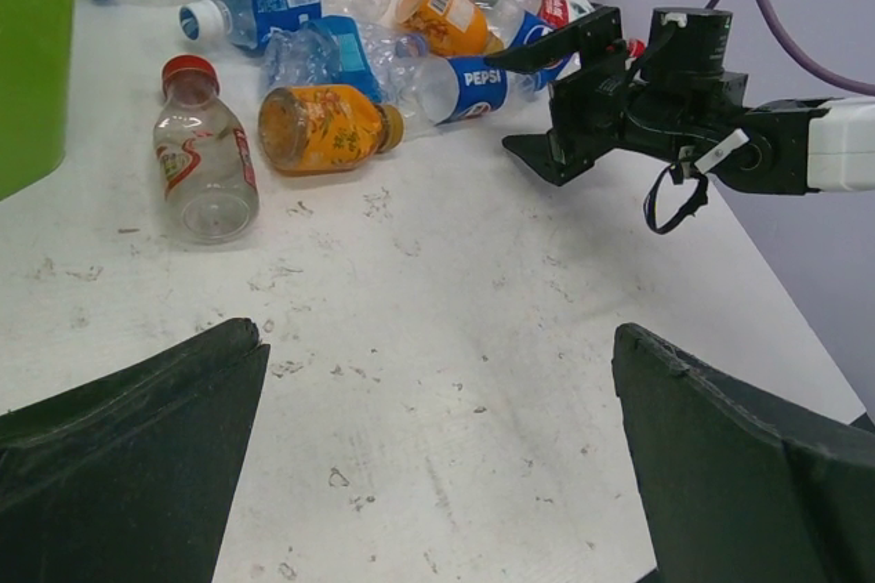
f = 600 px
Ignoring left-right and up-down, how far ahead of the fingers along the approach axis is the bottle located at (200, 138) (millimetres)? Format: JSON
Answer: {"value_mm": 235}
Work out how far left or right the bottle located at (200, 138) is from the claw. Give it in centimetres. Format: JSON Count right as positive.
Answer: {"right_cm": -16.8}
